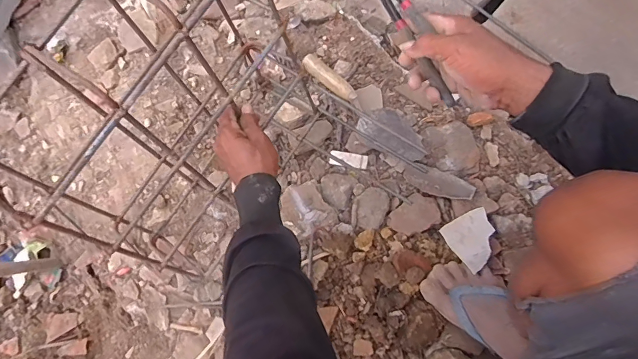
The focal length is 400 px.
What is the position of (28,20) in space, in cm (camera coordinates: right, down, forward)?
(-65.3, -35.7, 89.8)

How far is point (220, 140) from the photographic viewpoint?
1.698 feet

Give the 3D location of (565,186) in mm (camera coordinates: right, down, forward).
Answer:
(196, 5, 312)

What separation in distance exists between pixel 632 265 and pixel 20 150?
109.2cm

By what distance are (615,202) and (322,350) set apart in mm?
280

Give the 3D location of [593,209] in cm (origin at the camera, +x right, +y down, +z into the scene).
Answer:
(19.4, 2.1, 27.7)

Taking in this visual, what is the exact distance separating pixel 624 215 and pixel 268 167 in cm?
36.7

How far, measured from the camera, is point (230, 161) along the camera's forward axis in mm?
512

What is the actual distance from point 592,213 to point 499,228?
490 millimetres

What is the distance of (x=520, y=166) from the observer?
76.6 centimetres

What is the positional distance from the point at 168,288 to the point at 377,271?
16.67 inches

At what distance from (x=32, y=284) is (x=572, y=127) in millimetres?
1254

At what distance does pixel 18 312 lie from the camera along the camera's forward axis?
106.8 cm

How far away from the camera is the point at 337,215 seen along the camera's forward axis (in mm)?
761

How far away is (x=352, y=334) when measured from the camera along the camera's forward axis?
0.70 metres

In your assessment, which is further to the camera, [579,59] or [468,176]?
[579,59]

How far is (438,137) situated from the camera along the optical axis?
29.95 inches

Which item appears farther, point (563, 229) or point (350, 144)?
point (350, 144)

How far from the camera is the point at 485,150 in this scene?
776mm

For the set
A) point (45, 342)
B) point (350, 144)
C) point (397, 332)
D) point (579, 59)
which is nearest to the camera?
point (397, 332)

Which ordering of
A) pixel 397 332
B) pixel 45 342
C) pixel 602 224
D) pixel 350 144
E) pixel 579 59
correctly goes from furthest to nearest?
pixel 45 342 → pixel 579 59 → pixel 350 144 → pixel 397 332 → pixel 602 224

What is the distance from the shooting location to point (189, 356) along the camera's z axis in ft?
2.52

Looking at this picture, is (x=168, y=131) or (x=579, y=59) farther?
(x=579, y=59)
